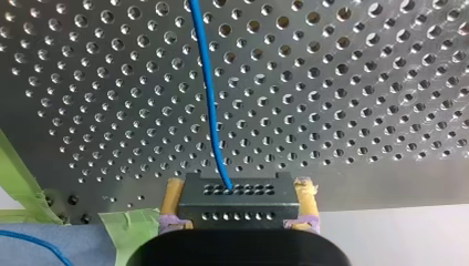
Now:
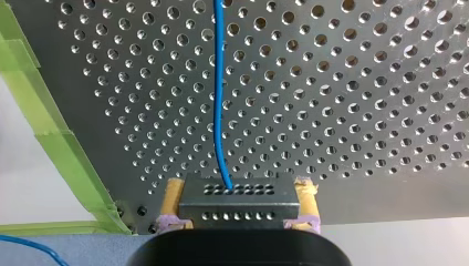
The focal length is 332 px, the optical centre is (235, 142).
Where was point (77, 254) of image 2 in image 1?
[8, 244]
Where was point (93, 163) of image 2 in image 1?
[16, 149]
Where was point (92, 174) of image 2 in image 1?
[16, 161]
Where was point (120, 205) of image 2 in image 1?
[48, 194]
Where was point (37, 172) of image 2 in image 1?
out of view
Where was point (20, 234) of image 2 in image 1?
out of view
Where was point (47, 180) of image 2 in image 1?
out of view
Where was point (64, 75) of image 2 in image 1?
out of view
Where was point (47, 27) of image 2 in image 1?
out of view
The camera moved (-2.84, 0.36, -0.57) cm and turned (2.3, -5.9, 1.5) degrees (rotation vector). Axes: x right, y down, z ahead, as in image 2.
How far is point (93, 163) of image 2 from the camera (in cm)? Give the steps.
In image 1: (16, 149)
Lens distortion: small
Without the rotation = (16, 149) rotated by (-2.3, 5.9, -1.5) degrees = (62, 167)
Shift in x = 62 - 93 = -31 px
Pixels from centre = 62 - 235 = -173 px
Depth = (focal length * move right - pixels from centre * move ahead) / shift = (332 * (-2.84) - (-173) * (-0.57)) / (-31) = (-942.88 - 98.61) / (-31) = -1041.49 / (-31) = 33.6 cm
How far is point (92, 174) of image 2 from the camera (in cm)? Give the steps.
In image 1: (16, 161)
Lens distortion: small
Without the rotation = (16, 161) rotated by (-2.3, 5.9, -1.5) degrees = (62, 178)
Shift in x = 62 - 92 = -30 px
Pixels from centre = 62 - 235 = -173 px
Depth = (focal length * move right - pixels from centre * move ahead) / shift = (332 * (-2.84) - (-173) * (-0.57)) / (-30) = (-942.88 - 98.61) / (-30) = -1041.49 / (-30) = 34.7 cm
